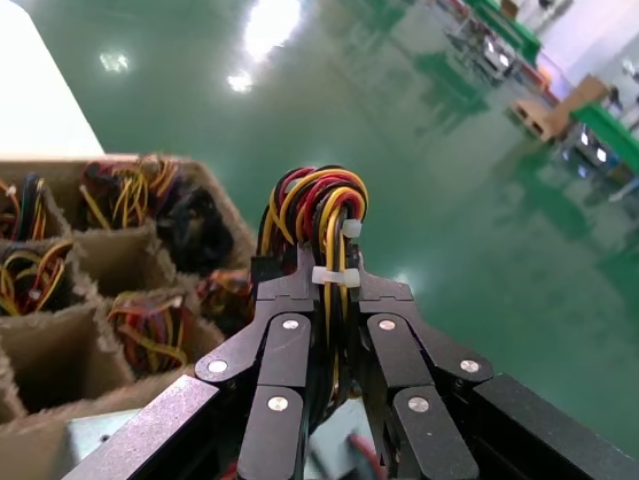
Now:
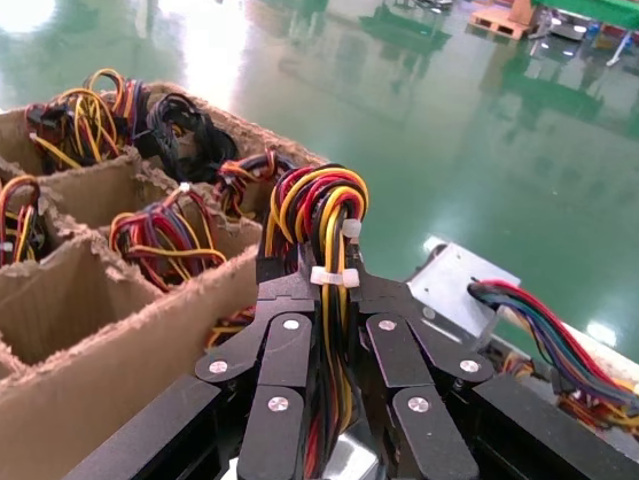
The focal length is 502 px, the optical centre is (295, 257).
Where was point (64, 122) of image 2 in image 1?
[110, 187]
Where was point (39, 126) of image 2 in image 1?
[90, 179]
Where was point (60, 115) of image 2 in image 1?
[109, 182]
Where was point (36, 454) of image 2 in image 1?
[9, 470]
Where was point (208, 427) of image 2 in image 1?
on the gripper
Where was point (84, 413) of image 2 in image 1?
[49, 451]
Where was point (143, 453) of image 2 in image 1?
on the gripper
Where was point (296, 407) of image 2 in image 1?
on the gripper
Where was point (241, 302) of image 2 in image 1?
hidden
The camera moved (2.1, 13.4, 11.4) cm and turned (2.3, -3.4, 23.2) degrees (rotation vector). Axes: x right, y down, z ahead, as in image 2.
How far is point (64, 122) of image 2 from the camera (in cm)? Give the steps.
In image 1: (110, 187)
Lens distortion: small
Corrected for the turn = (110, 187) rotated by (-2.3, 3.4, -23.2) degrees = (134, 279)
Parallax in y = 279 - 122 = 157 px
Pixels from centre = 279 - 257 = 22 px
Depth = (focal length * move down - pixels from centre * move ahead) / parallax = (502 * 13.4 - 22 * 11.4) / 157 = (6726.8 - 250.8) / 157 = 6476 / 157 = 41.2 cm
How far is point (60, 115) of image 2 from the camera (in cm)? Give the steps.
In image 1: (109, 182)
Lens distortion: small
Corrected for the turn = (109, 182) rotated by (-2.3, 3.4, -23.2) degrees = (132, 275)
Parallax in y = 275 - 115 = 160 px
Pixels from centre = 275 - 257 = 18 px
Depth = (focal length * move down - pixels from centre * move ahead) / parallax = (502 * 13.4 - 18 * 11.4) / 160 = (6726.8 - 205.2) / 160 = 6521.6 / 160 = 40.8 cm
